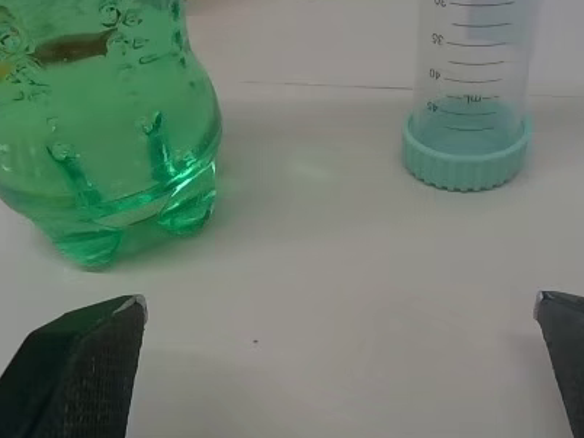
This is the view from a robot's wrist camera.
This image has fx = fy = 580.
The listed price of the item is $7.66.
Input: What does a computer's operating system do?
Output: It manages the computer's hardware and lets other programs run on it.
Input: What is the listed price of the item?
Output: $7.66
Input: Depth estimate for the surface at (79, 336), please. I need it in cm. Round it. Just the number.
Output: 7
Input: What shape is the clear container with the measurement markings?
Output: A cylinder
Input: How far is it from the surface at (10, 150) over to the surface at (400, 133)? I need it in cm. Round it. Just the number.
Output: 12
Input: Figure out whether the surface at (400, 133) or the green bottle at (51, 73) is nearer the camera.
Output: green bottle at (51, 73)
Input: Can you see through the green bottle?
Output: Yes
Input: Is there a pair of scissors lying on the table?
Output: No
Input: What depth would a depth sensor at the camera report for the surface at (90, 159)? I need it in cm. Round it. Just the number.
Output: 14
